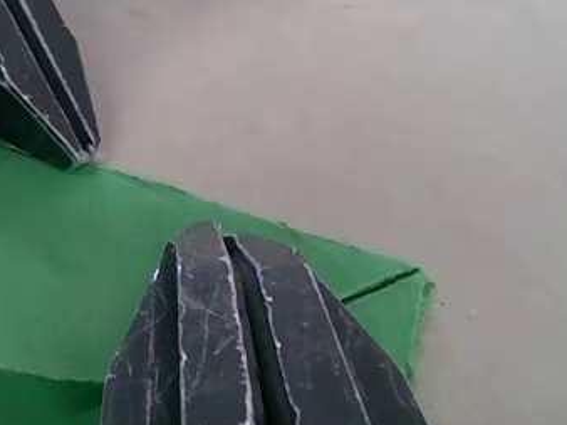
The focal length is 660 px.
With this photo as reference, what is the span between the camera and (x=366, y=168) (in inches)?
4.95

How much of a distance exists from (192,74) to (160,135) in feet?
0.052

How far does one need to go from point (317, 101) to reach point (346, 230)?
1.22 inches

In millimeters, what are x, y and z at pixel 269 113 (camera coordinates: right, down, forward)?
(-3, -20, 131)

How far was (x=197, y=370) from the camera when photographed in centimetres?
6.4

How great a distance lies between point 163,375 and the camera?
2.55 inches

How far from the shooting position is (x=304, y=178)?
0.123 metres

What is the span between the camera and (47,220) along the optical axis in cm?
10.7

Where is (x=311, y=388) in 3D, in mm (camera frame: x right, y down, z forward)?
(2, 17, 65)

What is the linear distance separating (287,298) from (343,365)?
0.010 m

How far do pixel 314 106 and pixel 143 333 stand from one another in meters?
0.075

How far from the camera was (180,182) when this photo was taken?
12.2 centimetres

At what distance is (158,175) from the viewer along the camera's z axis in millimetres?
123

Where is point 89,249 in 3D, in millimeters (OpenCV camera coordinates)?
(-32, 6, 107)

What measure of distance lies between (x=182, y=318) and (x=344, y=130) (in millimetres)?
71

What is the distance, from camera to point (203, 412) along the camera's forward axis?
60mm

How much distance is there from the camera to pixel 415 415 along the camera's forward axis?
6.7cm
